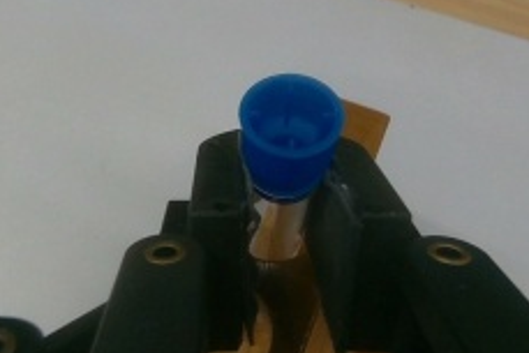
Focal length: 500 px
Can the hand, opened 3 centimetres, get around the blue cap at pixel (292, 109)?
yes
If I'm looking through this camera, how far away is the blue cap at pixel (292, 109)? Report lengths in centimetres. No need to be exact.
Depth: 8 centimetres.
